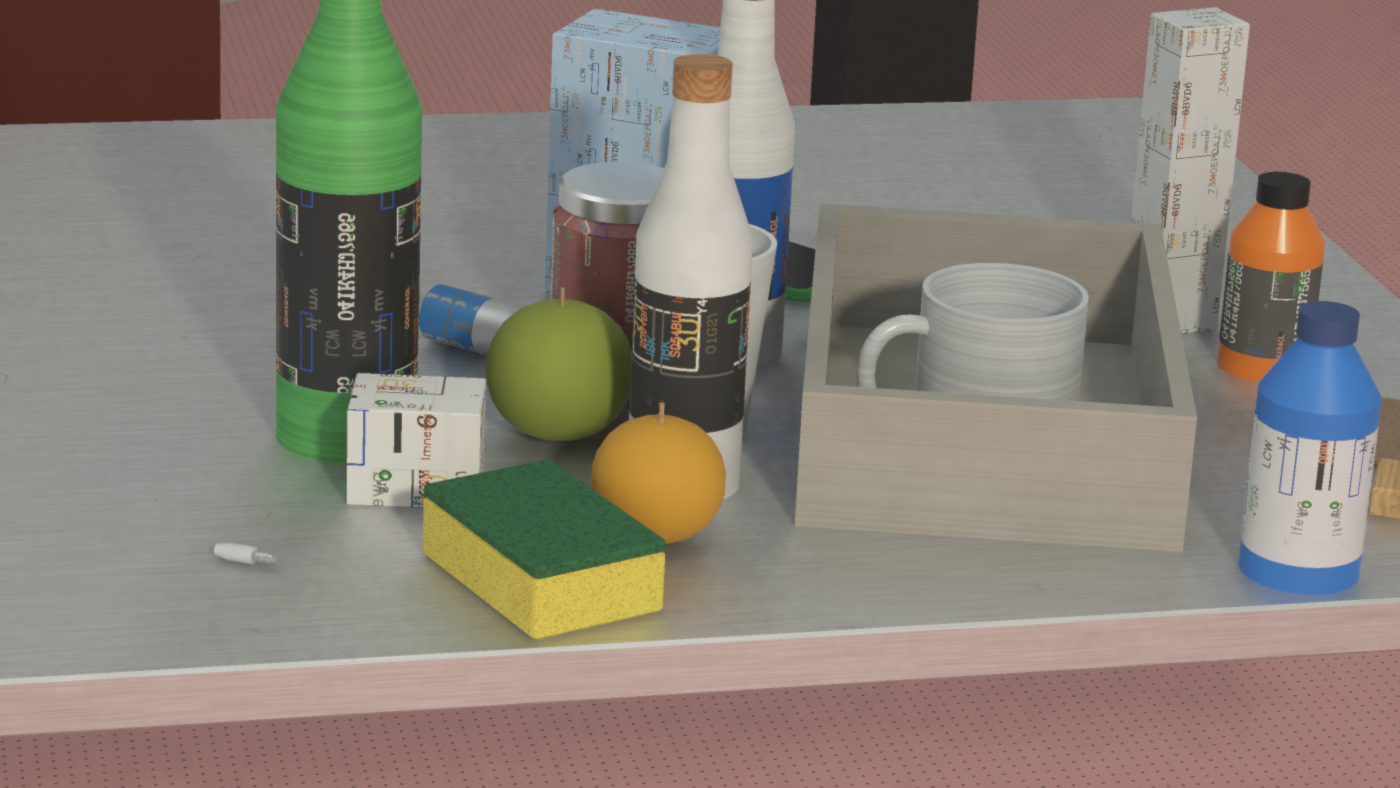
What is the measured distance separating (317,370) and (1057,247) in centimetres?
46.5

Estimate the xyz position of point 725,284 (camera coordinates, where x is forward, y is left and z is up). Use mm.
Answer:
(1798, -13, 56)

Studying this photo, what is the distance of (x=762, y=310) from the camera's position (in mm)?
1898

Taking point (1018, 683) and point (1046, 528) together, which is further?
point (1018, 683)

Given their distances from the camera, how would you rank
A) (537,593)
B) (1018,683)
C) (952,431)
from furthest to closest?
(1018,683) > (952,431) > (537,593)

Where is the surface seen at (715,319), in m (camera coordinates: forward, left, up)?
(1.802, -0.008, 0.038)

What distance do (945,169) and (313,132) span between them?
683 millimetres

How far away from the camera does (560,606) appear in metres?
1.679

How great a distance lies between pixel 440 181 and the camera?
2309 mm

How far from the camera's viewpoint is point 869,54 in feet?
11.165

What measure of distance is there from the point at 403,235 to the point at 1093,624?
0.413 meters

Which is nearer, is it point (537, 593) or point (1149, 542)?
point (537, 593)

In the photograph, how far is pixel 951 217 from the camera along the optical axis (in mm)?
2056

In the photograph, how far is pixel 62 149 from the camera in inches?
91.92

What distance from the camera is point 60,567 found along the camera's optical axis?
173.2 cm

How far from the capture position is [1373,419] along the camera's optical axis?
1747mm

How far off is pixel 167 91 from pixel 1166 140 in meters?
1.445
